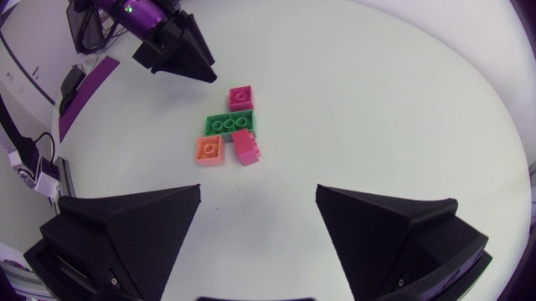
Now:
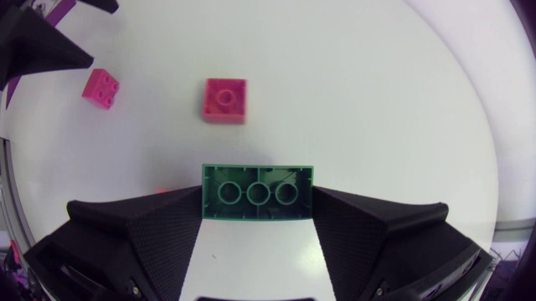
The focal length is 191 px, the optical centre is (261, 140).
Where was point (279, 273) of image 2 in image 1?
[287, 198]
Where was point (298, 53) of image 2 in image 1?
[282, 69]
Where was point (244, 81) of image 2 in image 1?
[250, 86]
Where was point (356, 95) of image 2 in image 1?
[324, 82]
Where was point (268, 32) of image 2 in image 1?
[262, 62]
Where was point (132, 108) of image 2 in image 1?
[187, 115]
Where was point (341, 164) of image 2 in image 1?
[319, 121]
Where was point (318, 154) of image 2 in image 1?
[301, 117]
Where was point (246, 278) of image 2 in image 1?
[263, 204]
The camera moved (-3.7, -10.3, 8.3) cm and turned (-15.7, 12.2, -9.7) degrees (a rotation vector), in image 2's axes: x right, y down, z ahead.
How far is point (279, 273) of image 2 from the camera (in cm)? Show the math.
Match in image 1: (287, 198)
Lens distortion: too large to triangulate
Depth ≈ 13.0 cm
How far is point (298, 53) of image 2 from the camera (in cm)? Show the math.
Match in image 1: (282, 69)
Lens distortion: too large to triangulate
Depth ≈ 17.8 cm
